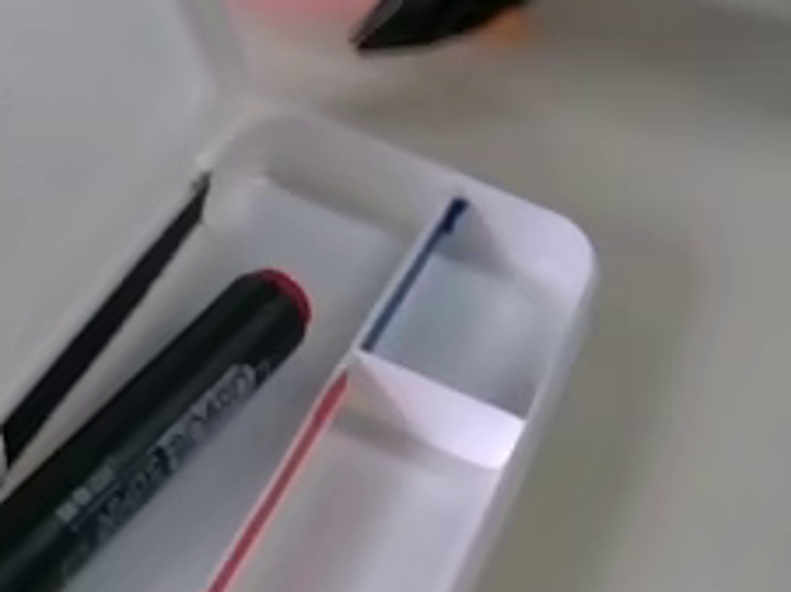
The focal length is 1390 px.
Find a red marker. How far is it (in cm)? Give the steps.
Position in the image: (124, 453)
Edge pixels: (77, 436), (144, 498)
Span in the image = √((144 - 77)² + (498 - 436)²) = 91 px
True span ≈ 1.6 cm
Depth = focal length × true span / span in the image = 1390 × 1.6 / 91 = 24.4 cm
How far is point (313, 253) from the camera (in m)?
0.309
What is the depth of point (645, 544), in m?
0.274
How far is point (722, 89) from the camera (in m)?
0.382
